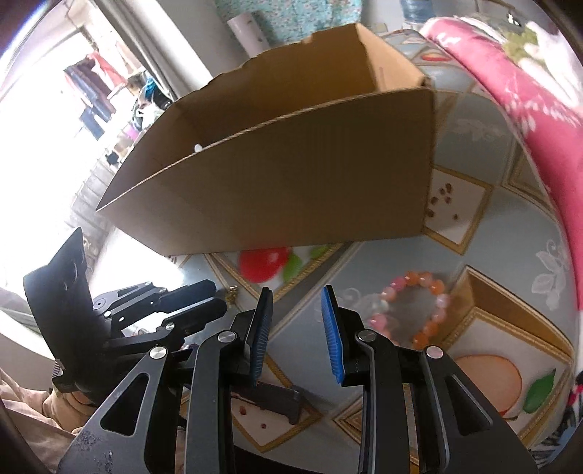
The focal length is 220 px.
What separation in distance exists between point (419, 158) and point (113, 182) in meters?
0.290

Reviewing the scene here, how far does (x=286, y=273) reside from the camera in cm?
17.4

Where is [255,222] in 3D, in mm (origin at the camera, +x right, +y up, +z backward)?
(-28, 12, -149)

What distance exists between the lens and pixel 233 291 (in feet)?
0.612

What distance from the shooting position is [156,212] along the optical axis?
14.9 cm

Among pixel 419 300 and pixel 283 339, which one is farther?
pixel 283 339

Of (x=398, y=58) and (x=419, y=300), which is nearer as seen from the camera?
(x=398, y=58)

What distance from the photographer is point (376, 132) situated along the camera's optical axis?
0.075m

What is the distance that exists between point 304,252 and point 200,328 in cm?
10.0

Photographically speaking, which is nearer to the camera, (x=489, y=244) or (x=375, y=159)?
(x=375, y=159)

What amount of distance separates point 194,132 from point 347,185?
0.320 m

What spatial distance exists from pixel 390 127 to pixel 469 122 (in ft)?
0.586

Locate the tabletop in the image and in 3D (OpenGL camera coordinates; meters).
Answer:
(484,233), at (0.131, 0.004, -0.117)

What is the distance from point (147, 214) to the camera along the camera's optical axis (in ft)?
0.502

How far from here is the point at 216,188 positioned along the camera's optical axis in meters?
0.117

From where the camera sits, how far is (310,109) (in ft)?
0.230

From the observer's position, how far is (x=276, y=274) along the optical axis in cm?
17.8

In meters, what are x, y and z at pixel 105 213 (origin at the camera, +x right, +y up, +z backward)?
(-0.194, 0.026, -0.164)
